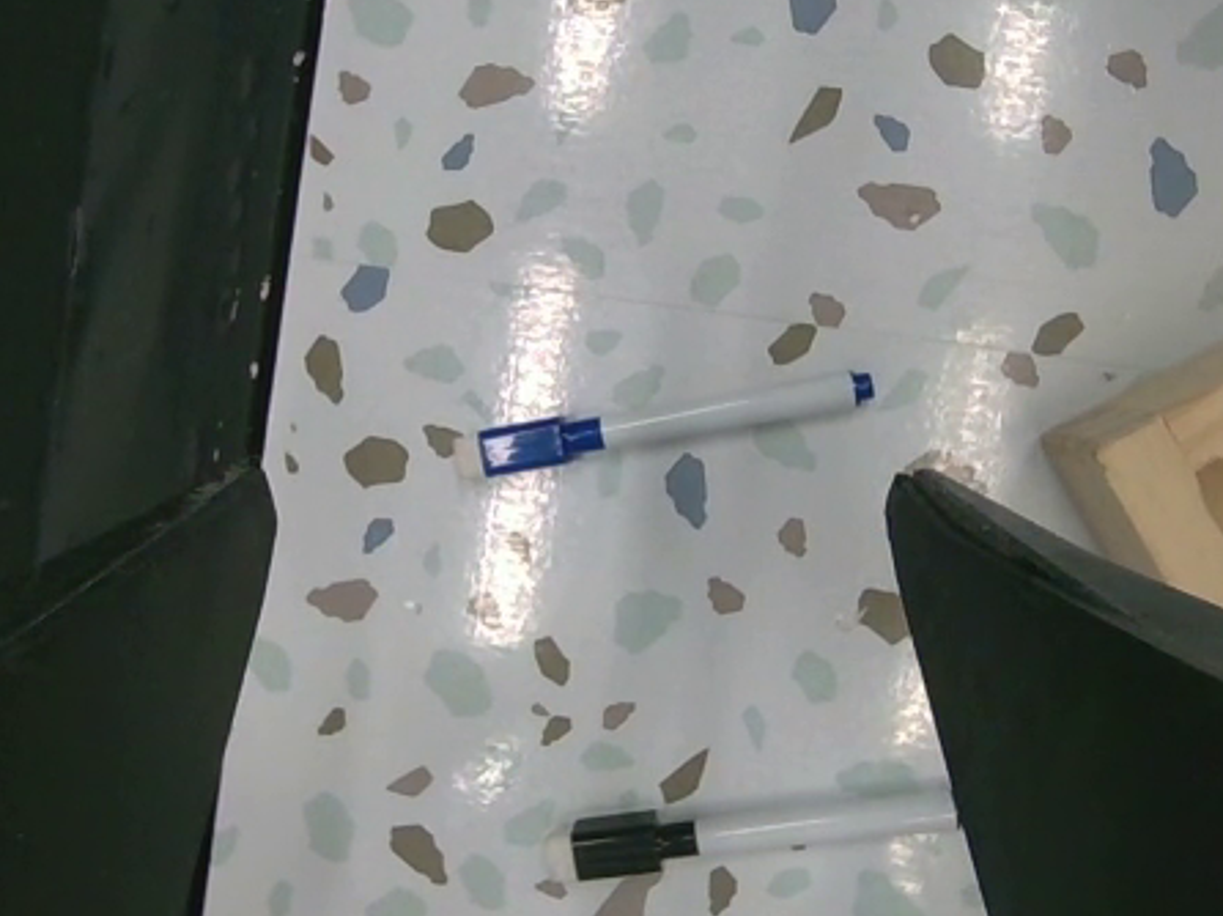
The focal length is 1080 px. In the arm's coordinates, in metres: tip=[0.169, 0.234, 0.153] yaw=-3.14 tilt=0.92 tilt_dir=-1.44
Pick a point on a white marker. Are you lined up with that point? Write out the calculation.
White marker: at (612, 846)
Where the gripper would land if lowered straight down: (670, 451)
Offset right in the picture: about -0.014 m
Offset up in the picture: about -0.104 m
Picture right, in the arm's axes = (cos(yaw), sin(yaw)) = (cos(-3.14), sin(-3.14)) = (-1.000, -0.002)
Picture up, in the arm's axes = (-sin(yaw), cos(yaw)) = (0.002, -1.000)
Move = offset right * picture right + offset up * picture up = -0.014 * (-1.000, -0.002) + (-0.104) * (0.002, -1.000) = (0.014, 0.104) m
New position = tip + move = (0.169, 0.234) + (0.014, 0.104) = (0.183, 0.338) m
Distance to move = sqrt(0.014^2 + 0.104^2) = 0.105 m
Lined up (within 0.02 m)? 0.105 >= 0.02, so no
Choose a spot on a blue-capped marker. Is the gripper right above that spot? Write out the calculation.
Blue-capped marker: at (536, 445)
Where the gripper would land if lowered straight down: (670, 451)
Offset right in the picture: about -0.035 m
Offset up in the picture: about 0.001 m
Picture right, in the arm's axes = (cos(yaw), sin(yaw)) = (cos(-3.14), sin(-3.14)) = (-1.000, -0.002)
Picture up, in the arm's axes = (-sin(yaw), cos(yaw)) = (0.002, -1.000)
Move = offset right * picture right + offset up * picture up = -0.035 * (-1.000, -0.002) + 0.001 * (0.002, -1.000) = (0.035, -0.001) m
New position = tip + move = (0.169, 0.234) + (0.035, -0.001) = (0.204, 0.233) m
Distance to move = sqrt(0.035^2 + (-0.001)^2) = 0.035 m
Lined up (within 0.02 m)? 0.035 >= 0.02, so no
